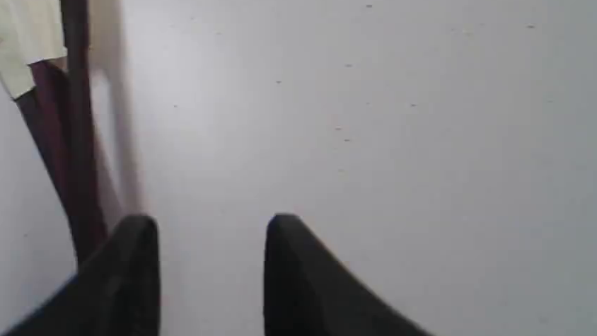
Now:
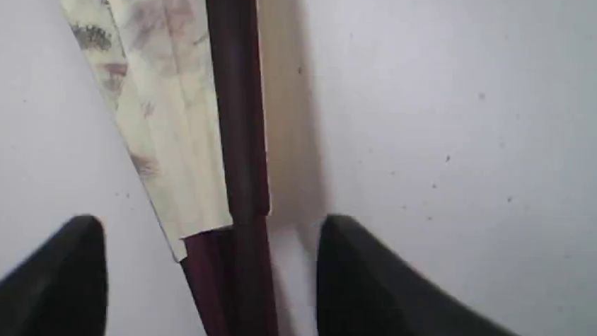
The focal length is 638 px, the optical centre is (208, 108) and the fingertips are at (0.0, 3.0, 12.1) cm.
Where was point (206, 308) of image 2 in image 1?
[43, 118]
